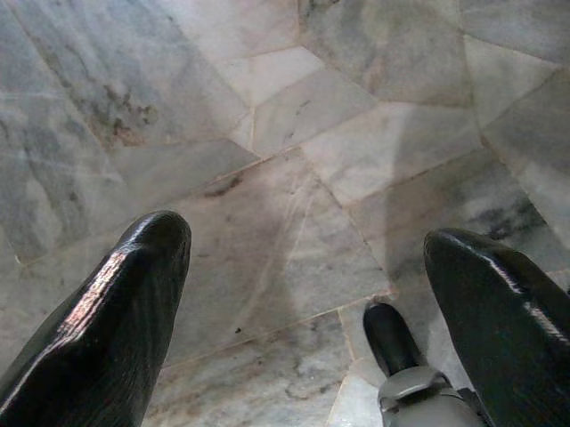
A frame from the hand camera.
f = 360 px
**camera to the spot at pixel (272, 171) distance pls
A: 122.4cm B: 217.2cm C: 69.0cm**
C

**camera to the spot at pixel (343, 258) distance pls
A: 130.5cm B: 31.2cm C: 63.8cm**
C

**camera to the spot at pixel (195, 123) distance pls
A: 74.5cm B: 37.3cm C: 296.3cm D: 148.5cm**
A

**camera to the spot at pixel (54, 106) distance pls
A: 160.7cm B: 84.6cm**
B

**camera to the spot at pixel (179, 89) distance pls
A: 76.9cm B: 119.1cm**
A

**camera to the spot at pixel (257, 245) distance pls
A: 287.2cm B: 139.0cm C: 67.3cm D: 32.5cm**
C

**Determine the distance from the spot at pixel (272, 171) to the spot at pixel (257, 245).
A: 14.6cm B: 9.6cm**
A

